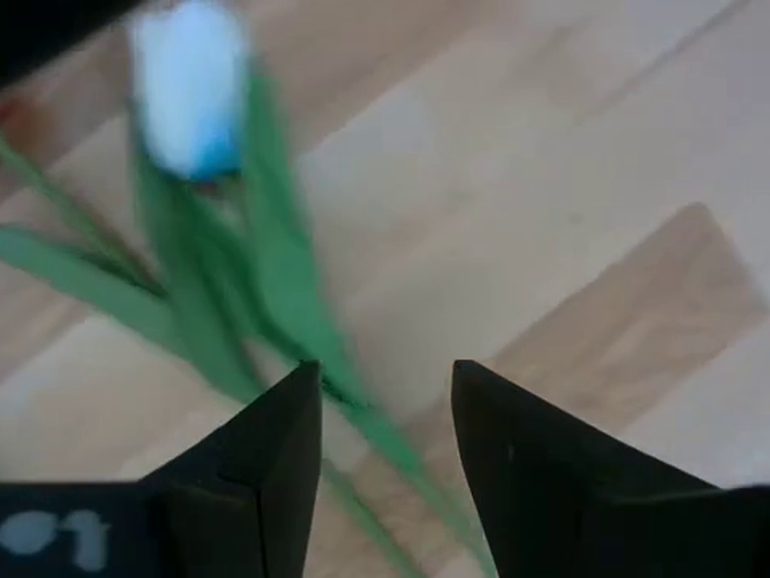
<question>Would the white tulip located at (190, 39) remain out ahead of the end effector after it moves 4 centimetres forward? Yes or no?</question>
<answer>Yes.</answer>
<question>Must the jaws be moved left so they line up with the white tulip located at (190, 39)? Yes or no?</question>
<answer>Yes.</answer>
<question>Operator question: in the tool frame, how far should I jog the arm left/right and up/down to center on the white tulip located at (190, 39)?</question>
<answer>5.0 centimetres left, 7.2 centimetres up.</answer>
